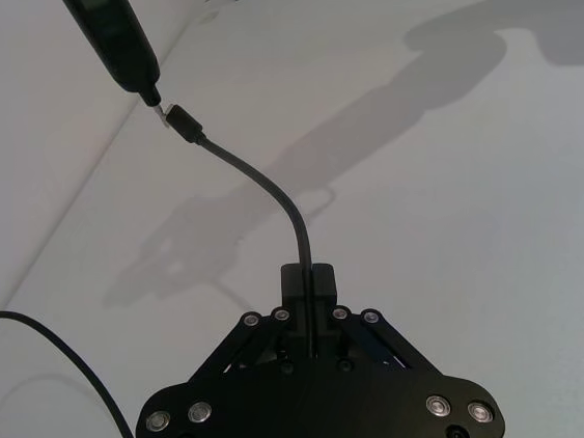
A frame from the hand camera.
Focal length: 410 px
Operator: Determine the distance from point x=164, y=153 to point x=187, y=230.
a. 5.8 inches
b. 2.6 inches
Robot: a
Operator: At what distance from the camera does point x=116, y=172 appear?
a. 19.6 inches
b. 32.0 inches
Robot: a
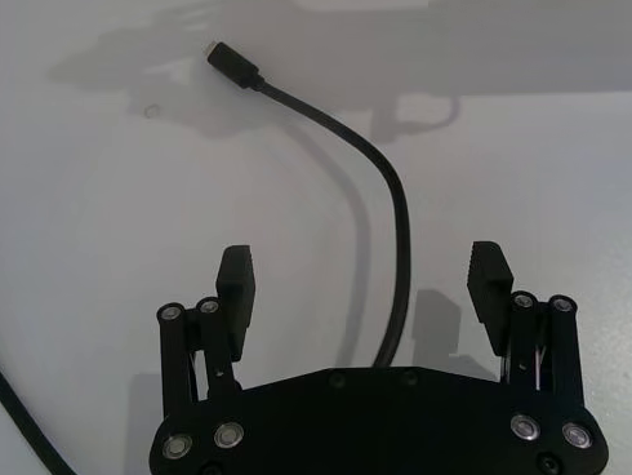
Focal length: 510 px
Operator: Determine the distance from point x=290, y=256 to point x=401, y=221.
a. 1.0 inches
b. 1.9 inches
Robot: b
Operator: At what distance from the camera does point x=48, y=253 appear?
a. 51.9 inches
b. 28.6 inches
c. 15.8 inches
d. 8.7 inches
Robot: d
